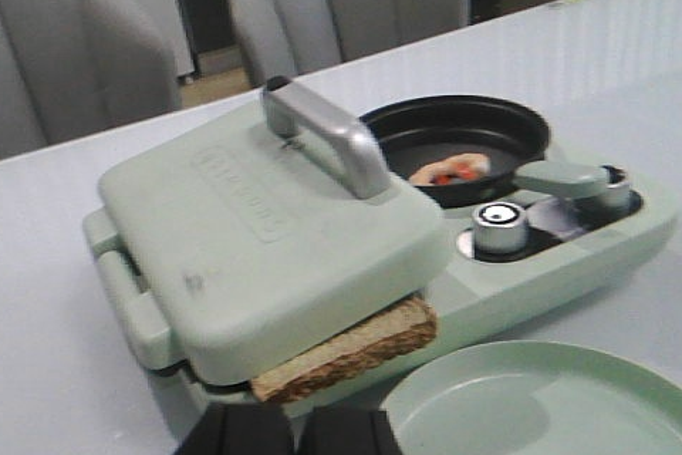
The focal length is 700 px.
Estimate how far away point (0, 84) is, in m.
1.231
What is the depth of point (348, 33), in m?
1.404
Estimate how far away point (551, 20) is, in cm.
98.2
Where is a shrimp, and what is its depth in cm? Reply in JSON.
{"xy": [466, 165], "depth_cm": 52.4}
